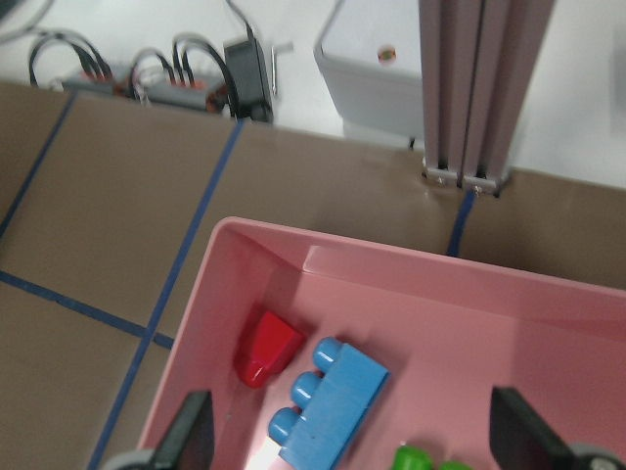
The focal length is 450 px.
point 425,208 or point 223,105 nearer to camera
Point 425,208.

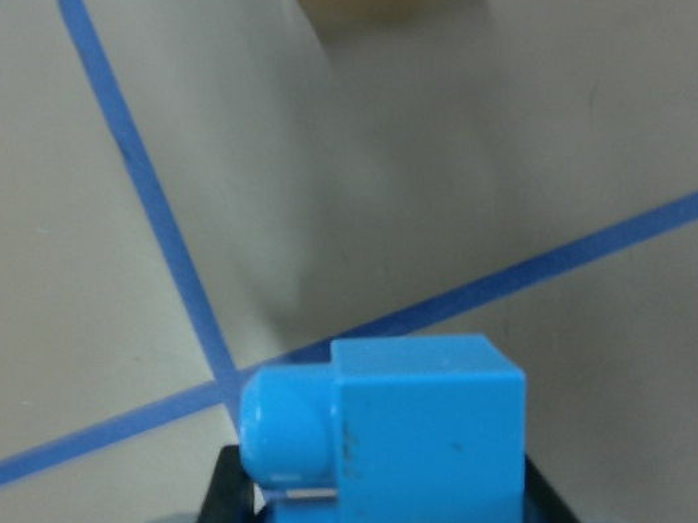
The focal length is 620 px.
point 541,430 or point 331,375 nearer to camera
Point 331,375.

